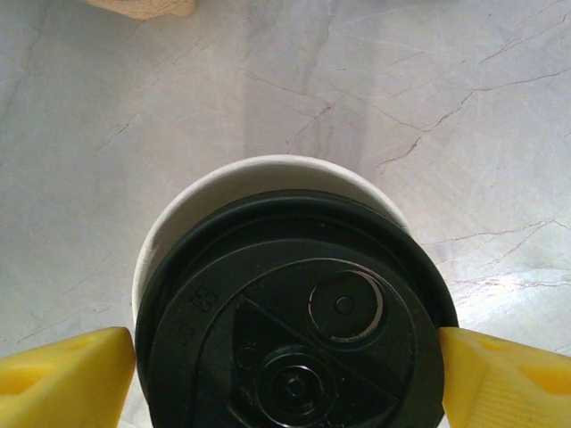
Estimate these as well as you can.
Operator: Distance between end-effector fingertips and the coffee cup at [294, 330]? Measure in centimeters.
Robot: 1.4 cm.
